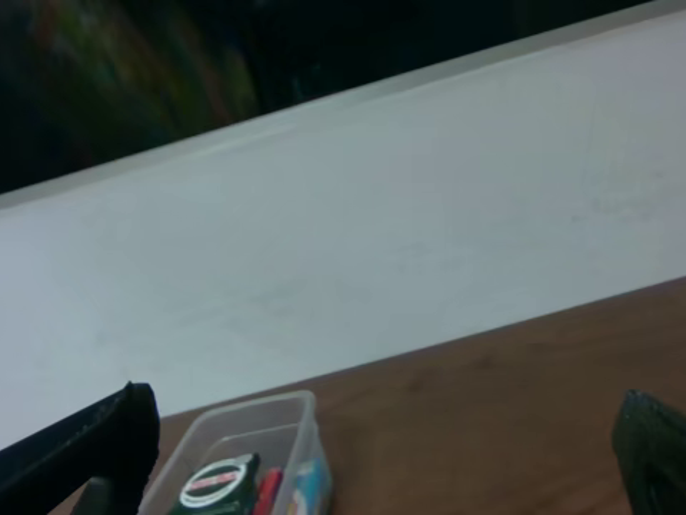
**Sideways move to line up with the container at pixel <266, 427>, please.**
Probably 12.1 cm to the left.

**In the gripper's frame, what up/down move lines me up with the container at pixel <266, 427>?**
Move 28.0 cm down.

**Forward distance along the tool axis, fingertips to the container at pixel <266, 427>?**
Looks like 28.1 cm.

